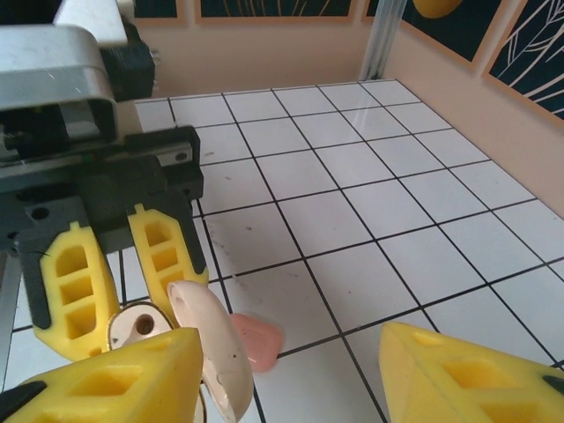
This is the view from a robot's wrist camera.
How much more forward travel do the fingers need to be level with the white tile at column 365, row 293, in m?
About 0.243 m along the axis.
To get my fingers lined up with the white tile at column 365, row 293, which way and how far do I move sideways, in m?
That's 0.091 m to the right.
